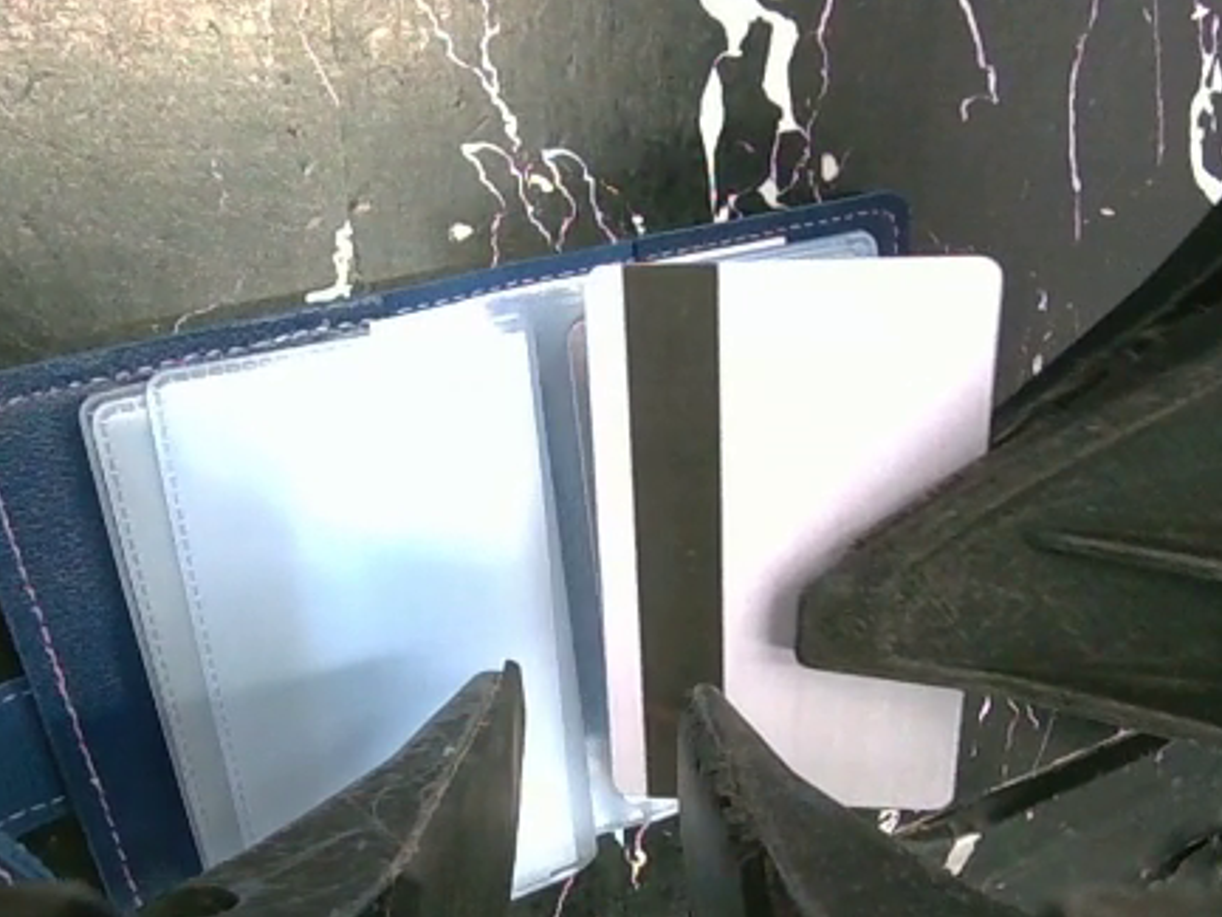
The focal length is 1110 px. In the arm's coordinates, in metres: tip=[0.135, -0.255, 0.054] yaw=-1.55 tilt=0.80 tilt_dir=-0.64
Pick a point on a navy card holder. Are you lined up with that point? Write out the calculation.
Navy card holder: at (9, 548)
Spot straight below the gripper: (506, 652)
Gap right in the image: about -0.065 m
Gap up in the image: about 0.022 m
Image right, in the arm's axes = (cos(yaw), sin(yaw)) = (cos(-1.55), sin(-1.55)) = (0.021, -1.000)
Image up, in the arm's axes = (-sin(yaw), cos(yaw)) = (1.000, 0.021)
Move = gap right * image right + gap up * image up = -0.065 * (0.021, -1.000) + 0.022 * (1.000, 0.021) = (0.021, 0.065) m
Goal = tip + move = (0.135, -0.255) + (0.021, 0.065) = (0.156, -0.190) m
Distance to move = sqrt(0.021^2 + 0.065^2) = 0.068 m
Lined up (within 0.02 m)? 0.068 >= 0.02, so no
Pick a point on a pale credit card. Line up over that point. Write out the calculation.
Pale credit card: at (814, 435)
Spot straight below the gripper: (506, 652)
Gap right in the image: about 0.032 m
Gap up in the image: about 0.035 m
Image right, in the arm's axes = (cos(yaw), sin(yaw)) = (cos(-1.55), sin(-1.55)) = (0.021, -1.000)
Image up, in the arm's axes = (-sin(yaw), cos(yaw)) = (1.000, 0.021)
Move = gap right * image right + gap up * image up = 0.032 * (0.021, -1.000) + 0.035 * (1.000, 0.021) = (0.036, -0.031) m
Goal = tip + move = (0.135, -0.255) + (0.036, -0.031) = (0.171, -0.286) m
Distance to move = sqrt(0.036^2 + (-0.031)^2) = 0.048 m
Lined up to begin with (within 0.02 m)? 0.048 >= 0.02, so no
